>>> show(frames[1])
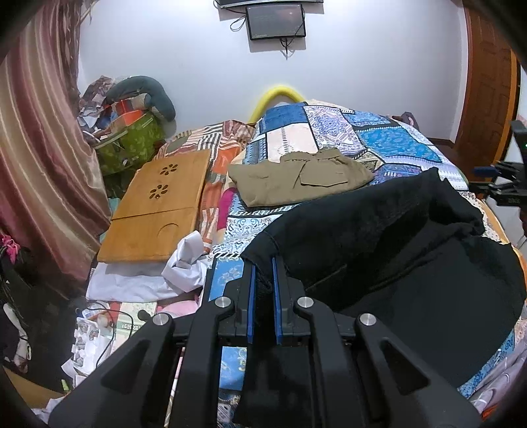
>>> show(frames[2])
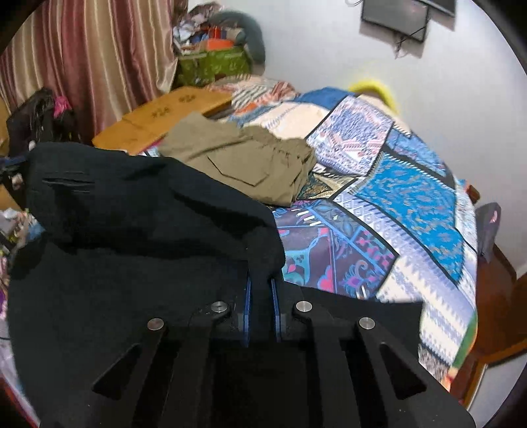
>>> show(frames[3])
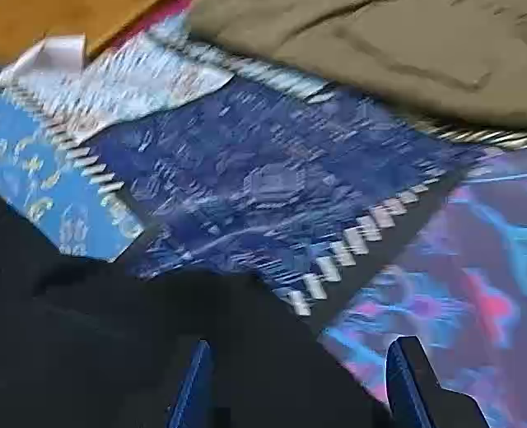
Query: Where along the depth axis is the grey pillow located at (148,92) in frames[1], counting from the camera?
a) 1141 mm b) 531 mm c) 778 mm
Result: a)
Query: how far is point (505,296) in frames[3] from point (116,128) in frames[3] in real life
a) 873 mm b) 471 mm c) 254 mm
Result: c)
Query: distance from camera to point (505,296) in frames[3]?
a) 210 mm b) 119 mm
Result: a)
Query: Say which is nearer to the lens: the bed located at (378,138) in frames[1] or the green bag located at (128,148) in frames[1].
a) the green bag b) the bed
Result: b)
